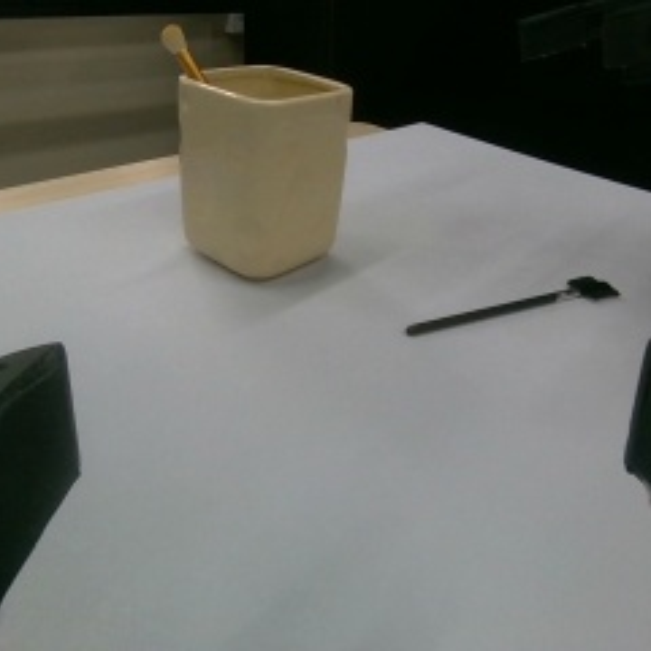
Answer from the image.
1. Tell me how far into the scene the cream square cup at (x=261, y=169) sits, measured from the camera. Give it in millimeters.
It's roughly 322 millimeters from the lens.
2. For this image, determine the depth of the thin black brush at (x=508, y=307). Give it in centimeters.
I'd estimate 36.1 centimeters.
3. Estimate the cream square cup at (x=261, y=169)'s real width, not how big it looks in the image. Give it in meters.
Somewhere near 0.099 meters.
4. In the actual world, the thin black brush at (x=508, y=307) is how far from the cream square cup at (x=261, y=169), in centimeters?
I'd say 17.1 centimeters.
